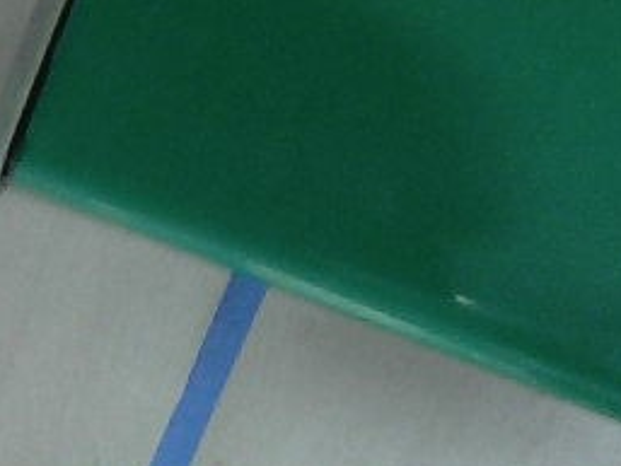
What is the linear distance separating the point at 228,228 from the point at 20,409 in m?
0.11

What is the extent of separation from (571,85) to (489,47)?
1.9 cm

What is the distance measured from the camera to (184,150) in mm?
220

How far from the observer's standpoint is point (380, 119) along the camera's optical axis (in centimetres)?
22.2

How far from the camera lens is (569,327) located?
0.23 m

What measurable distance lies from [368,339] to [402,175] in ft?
0.29

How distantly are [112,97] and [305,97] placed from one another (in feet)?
0.12

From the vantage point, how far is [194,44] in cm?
21.6

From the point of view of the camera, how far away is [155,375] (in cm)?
29.8

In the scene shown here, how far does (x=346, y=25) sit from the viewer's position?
0.22 m

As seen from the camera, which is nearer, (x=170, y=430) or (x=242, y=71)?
(x=242, y=71)

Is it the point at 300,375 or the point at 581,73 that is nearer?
the point at 581,73

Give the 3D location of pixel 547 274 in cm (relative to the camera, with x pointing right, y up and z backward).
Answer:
(4.9, -0.8, -23.0)

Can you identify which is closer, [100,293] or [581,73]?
[581,73]

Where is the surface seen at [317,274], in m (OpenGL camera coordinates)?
(0.001, -0.008, -0.226)

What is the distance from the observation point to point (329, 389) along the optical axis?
0.30 metres

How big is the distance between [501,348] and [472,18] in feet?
0.22

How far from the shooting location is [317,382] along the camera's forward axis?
302mm

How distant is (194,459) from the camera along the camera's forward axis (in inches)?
11.94

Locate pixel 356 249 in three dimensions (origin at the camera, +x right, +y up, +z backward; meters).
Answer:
(0.009, -0.003, -0.226)

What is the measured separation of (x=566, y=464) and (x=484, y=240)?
0.11m
